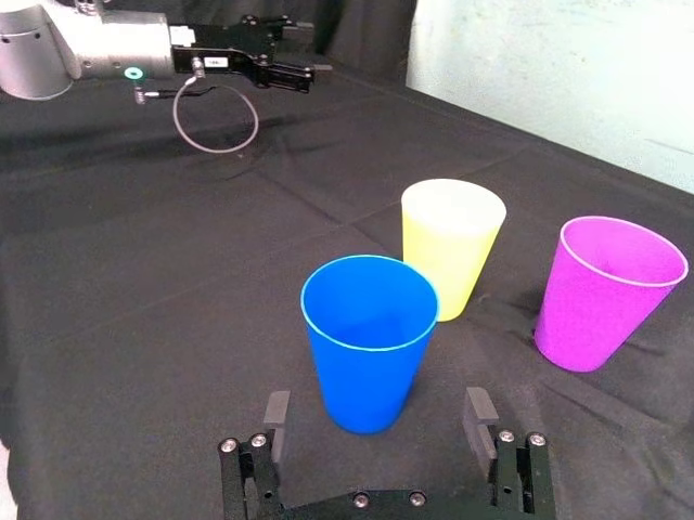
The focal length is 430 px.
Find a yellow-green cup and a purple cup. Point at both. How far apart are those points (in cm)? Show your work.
Yellow-green cup: pixel (453, 217), depth: about 26.0 cm
Purple cup: pixel (608, 308), depth: about 22.4 cm
Offset across the image: about 9.0 cm
Depth offset = 26.0 - 22.4 = 3.6 cm
Straight-line distance = sqrt(offset across the image^2 + depth offset^2) = sqrt(9.0^2 + 3.6^2) = 9.7 cm
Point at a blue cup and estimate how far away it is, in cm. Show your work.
Position in the image: (370, 308)
Edge pixels: (358, 256), (396, 418)
Size in the image = sqrt((396 - 358)^2 + (418 - 256)^2) = 166 px
Actual size: about 9.0 cm
Depth = focal length * actual size / size in the image = 430 * 9.0 / 166 = 23.3 cm
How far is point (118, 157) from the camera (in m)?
0.487
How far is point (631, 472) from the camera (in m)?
0.218
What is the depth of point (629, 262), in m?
0.259
